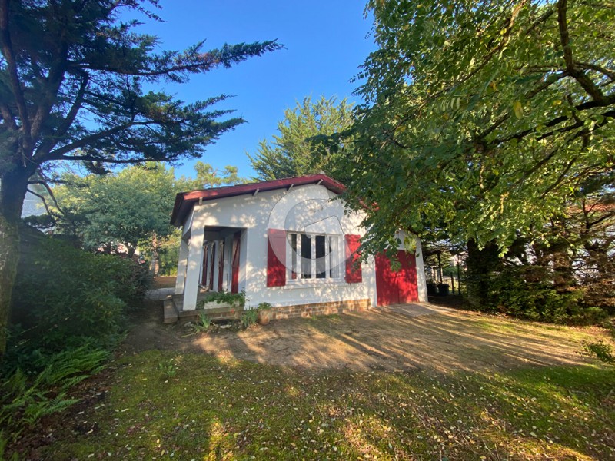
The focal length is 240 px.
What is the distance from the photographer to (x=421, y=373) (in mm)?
3818

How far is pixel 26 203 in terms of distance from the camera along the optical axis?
2370 cm

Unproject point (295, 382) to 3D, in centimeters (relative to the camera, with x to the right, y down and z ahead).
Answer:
(-17, 222, 356)

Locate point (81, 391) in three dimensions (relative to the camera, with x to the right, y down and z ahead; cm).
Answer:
(-297, 212, 320)

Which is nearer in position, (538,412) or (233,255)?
(538,412)

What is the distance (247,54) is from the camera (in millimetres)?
4508

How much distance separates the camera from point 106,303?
13.8 feet

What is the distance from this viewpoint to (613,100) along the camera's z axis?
7.48 feet

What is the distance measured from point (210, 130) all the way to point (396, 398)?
601cm

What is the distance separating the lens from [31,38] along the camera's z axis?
11.8 feet

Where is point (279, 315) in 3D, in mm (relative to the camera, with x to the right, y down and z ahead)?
(-847, 2563, 7355)

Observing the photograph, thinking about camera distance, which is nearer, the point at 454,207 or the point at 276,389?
the point at 276,389

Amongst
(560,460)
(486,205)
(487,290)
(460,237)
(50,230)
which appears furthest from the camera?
(487,290)

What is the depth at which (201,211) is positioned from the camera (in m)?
6.80

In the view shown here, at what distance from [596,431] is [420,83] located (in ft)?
14.5

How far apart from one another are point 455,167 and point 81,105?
22.2ft

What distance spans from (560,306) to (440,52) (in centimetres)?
867

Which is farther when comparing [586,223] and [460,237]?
[586,223]

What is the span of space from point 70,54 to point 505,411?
8.12m

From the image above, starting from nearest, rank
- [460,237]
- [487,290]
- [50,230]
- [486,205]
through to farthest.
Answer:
[486,205] < [460,237] < [50,230] < [487,290]

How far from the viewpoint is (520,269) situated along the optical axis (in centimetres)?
783

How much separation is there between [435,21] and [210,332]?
22.7 ft

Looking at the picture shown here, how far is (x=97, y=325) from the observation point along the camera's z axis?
13.9 ft
